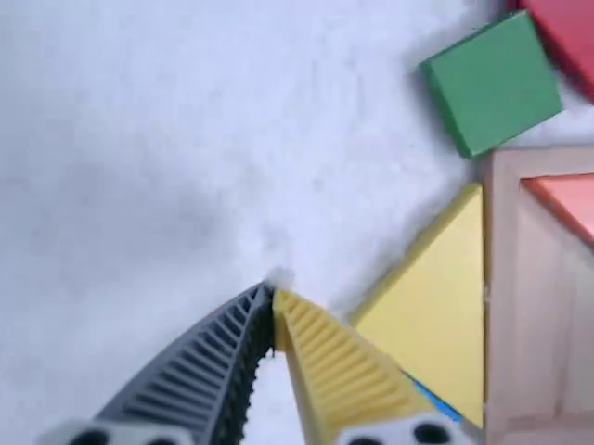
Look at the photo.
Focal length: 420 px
Q: Which is closest to the camera between pixel (390, 430) and the yellow triangle at (436, 307)? Answer in a sentence.
A: That's pixel (390, 430).
Q: For this photo, is pixel (221, 337) or the green square at (492, 83) closer to the camera? Tell me briefly.
A: Going with pixel (221, 337).
Q: how far away is pixel (408, 335) from the camera in this shot
Answer in a sentence.
A: I'd estimate 15.2 cm.
Q: Check: pixel (17, 88) nearer than 20 cm to camera?
A: Yes
Q: How far do you reckon the green square at (492, 83) is from the yellow triangle at (436, 307)? Tell me briefly.
A: Around 7.8 cm, point to point.
Q: Is the separation between pixel (482, 299) and the camera under 25 cm?
A: Yes
Q: Estimate depth: pixel (43, 273). Tell me briefly.
A: 15.4 cm, roughly.
Q: Estimate the distance between the camera and pixel (578, 315). Answer in a sentence.
A: I'd estimate 16.2 cm.
